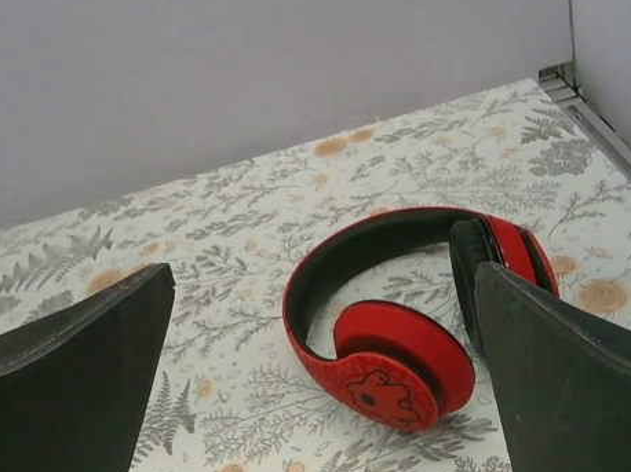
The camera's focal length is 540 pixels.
farther from camera: the point at (583,161) or the point at (28,86)? Reply in plain English. -> The point at (28,86) is the more distant one.
Please estimate how far the point at (579,201) lies from the point at (19,86). Reply in plain English. -> The distance is about 63.7 cm.
Quick one: depth of the point at (251,310)? Reply in plain English. -> Around 46.2 cm.
